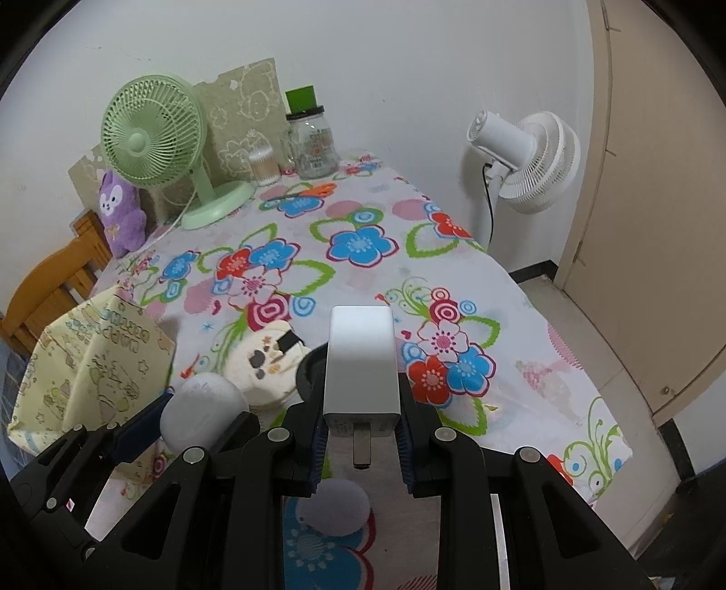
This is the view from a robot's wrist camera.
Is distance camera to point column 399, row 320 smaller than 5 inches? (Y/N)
N.
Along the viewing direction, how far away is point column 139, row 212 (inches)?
Point column 139, row 212 sits about 17.8 inches away.
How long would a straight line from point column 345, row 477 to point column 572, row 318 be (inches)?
It comes to 51.3 inches.
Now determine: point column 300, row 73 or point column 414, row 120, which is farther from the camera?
Point column 414, row 120 is more distant.
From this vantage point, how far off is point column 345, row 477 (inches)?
6.1 inches.
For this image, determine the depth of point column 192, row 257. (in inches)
About 14.9 inches from the camera.
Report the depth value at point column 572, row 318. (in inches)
Estimated at 39.8 inches.
